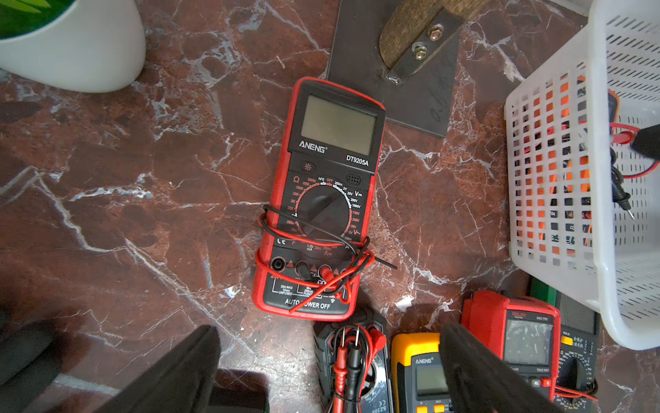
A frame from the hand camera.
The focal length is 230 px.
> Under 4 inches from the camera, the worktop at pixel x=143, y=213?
no
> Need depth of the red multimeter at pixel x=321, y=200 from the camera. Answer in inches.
8 inches
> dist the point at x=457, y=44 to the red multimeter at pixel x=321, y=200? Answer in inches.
9 inches
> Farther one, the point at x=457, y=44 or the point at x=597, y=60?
the point at x=457, y=44
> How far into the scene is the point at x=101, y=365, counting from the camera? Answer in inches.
7 inches
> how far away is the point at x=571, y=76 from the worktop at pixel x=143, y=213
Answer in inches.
15 inches
